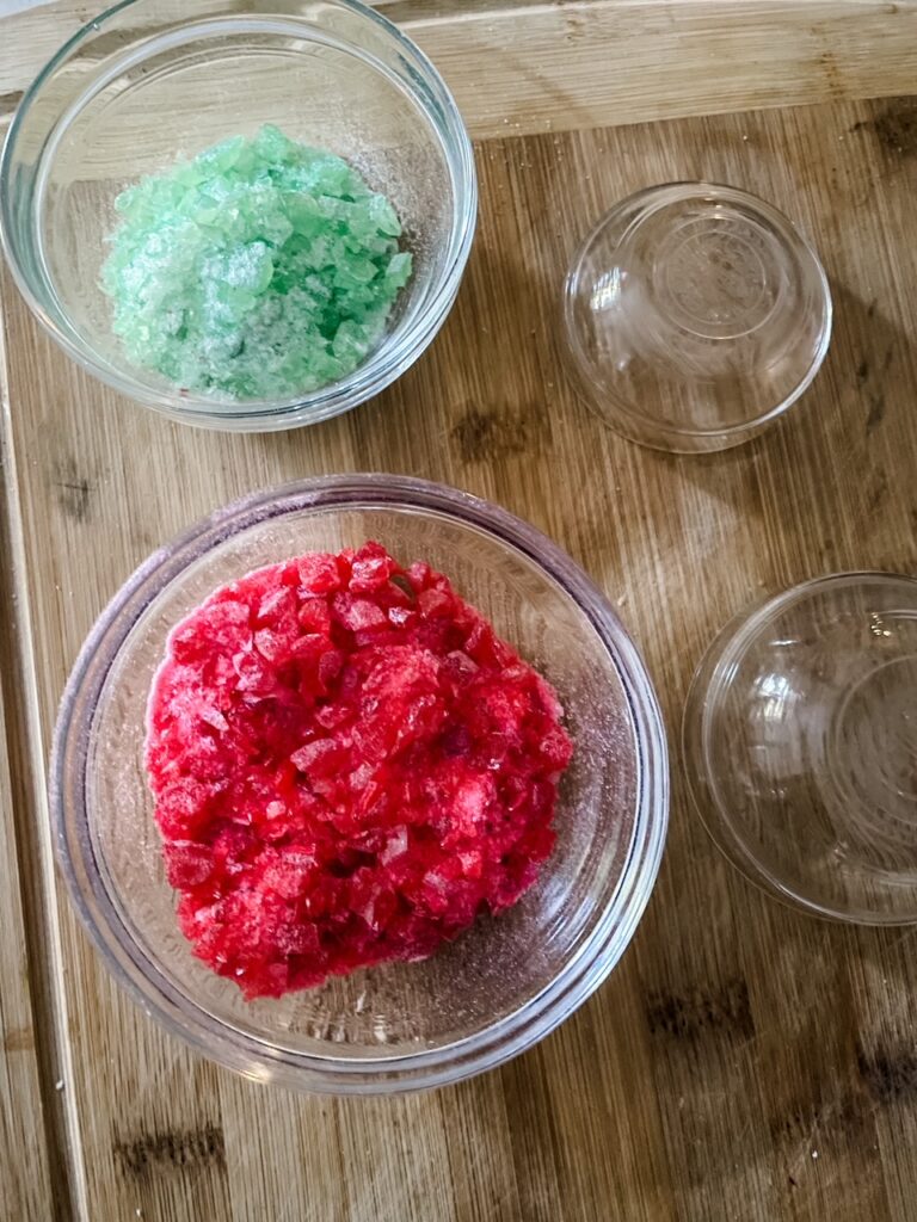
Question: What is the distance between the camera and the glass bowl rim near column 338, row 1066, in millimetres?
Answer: Seen from the camera, the glass bowl rim near column 338, row 1066 lies at a depth of 409 millimetres.

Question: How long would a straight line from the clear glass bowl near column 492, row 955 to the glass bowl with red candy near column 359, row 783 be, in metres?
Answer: The actual distance between the clear glass bowl near column 492, row 955 and the glass bowl with red candy near column 359, row 783 is close to 0.063 metres.

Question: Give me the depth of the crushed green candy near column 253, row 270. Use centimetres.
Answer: Looking through the camera, the crushed green candy near column 253, row 270 is about 41.3 centimetres away.

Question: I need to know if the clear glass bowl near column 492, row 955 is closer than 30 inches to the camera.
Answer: yep

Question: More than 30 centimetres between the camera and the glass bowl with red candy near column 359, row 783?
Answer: yep

